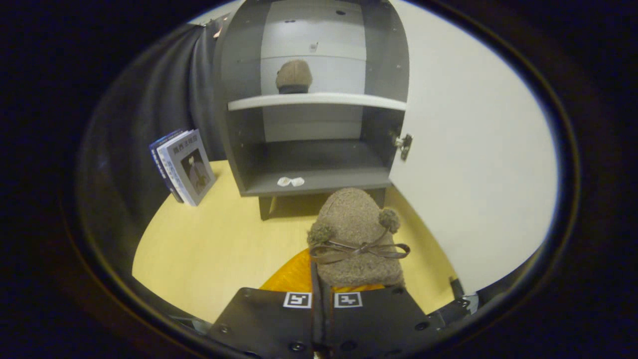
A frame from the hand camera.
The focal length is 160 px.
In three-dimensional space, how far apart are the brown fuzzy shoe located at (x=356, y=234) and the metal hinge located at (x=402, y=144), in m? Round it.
0.26 meters
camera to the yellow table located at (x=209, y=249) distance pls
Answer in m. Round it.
0.31 meters
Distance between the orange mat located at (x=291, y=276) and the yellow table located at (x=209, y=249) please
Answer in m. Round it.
0.37 meters
